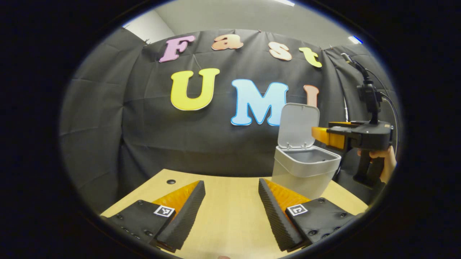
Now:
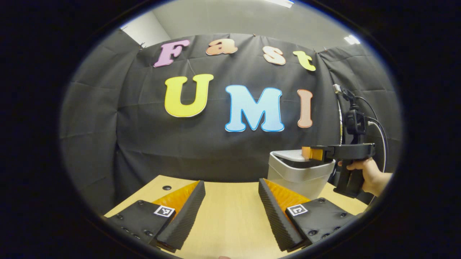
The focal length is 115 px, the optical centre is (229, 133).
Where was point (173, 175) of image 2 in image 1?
[178, 168]
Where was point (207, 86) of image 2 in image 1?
[213, 80]
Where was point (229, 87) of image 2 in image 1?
[235, 81]
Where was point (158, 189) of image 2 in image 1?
[162, 182]
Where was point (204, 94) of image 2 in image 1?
[210, 88]
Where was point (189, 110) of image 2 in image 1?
[195, 103]
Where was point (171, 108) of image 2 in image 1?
[177, 102]
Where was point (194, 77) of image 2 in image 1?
[200, 72]
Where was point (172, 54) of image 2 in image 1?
[177, 50]
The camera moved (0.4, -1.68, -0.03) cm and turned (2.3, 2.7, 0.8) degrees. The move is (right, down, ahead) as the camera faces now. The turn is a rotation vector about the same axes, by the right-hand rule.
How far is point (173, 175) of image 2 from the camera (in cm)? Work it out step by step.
In image 1: (178, 168)
Lens distortion: too large to triangulate
Depth by eye ~ 73.8 cm
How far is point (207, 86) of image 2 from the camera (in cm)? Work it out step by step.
In image 1: (213, 80)
Lens distortion: too large to triangulate
Depth by eye ~ 71.3 cm
